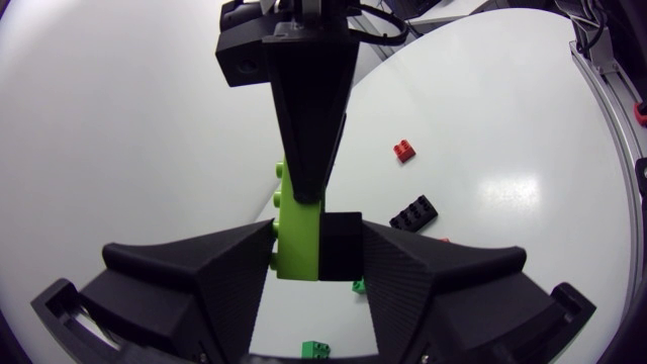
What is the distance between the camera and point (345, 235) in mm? 98
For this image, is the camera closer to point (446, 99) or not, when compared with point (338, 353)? No.
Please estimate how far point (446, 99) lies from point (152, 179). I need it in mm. 810
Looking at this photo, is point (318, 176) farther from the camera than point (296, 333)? No.
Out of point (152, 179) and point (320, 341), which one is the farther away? point (152, 179)
